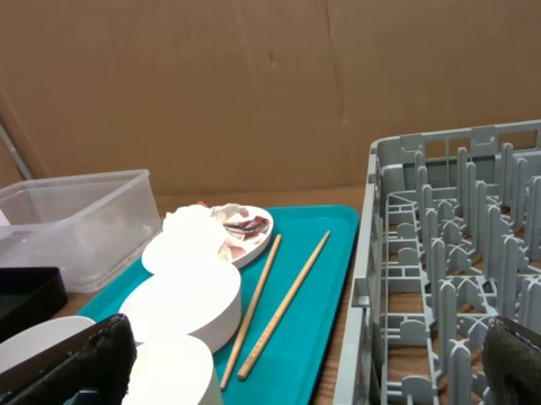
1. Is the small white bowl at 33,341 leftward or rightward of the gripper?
left
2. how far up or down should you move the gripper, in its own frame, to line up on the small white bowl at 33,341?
down: 19.9 cm
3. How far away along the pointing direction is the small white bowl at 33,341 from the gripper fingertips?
approx. 18.9 cm
